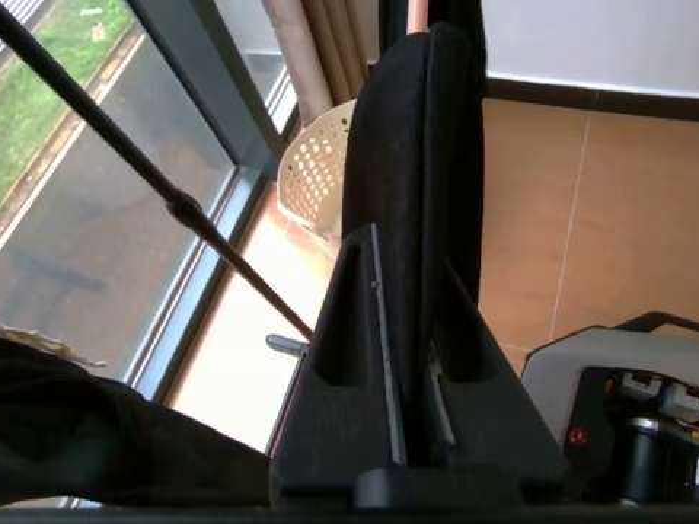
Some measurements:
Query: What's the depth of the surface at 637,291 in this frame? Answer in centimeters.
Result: roughly 122.4 cm
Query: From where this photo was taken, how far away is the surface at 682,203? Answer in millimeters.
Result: roughly 1316 mm
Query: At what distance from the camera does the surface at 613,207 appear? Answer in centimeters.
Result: roughly 135.8 cm
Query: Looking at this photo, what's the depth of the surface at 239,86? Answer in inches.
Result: roughly 37.5 in
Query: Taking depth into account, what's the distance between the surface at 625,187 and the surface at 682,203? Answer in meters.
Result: roughly 0.152 m
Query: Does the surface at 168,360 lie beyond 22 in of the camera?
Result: yep
